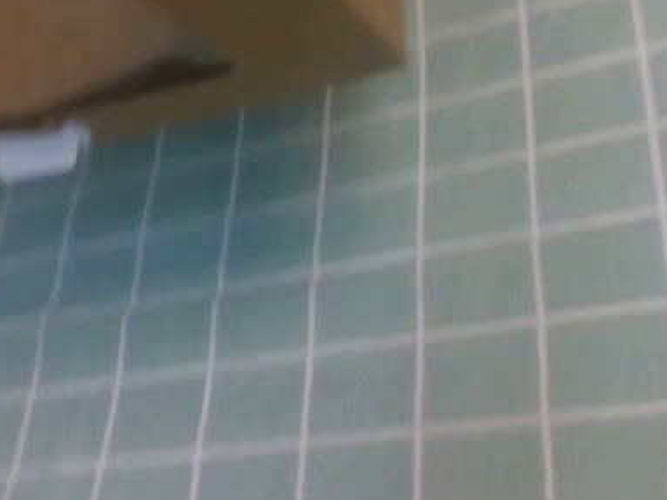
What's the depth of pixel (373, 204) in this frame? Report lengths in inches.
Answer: Pixel (373, 204) sits about 16.8 in away.
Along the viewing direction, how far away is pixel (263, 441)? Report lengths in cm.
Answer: Estimated at 39.9 cm.
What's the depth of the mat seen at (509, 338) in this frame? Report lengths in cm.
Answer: That's 37.0 cm.
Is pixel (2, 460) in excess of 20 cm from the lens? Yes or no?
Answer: yes
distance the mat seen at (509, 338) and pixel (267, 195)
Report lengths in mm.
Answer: Somewhere around 138 mm.
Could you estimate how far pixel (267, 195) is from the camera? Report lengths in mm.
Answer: Its depth is about 458 mm.
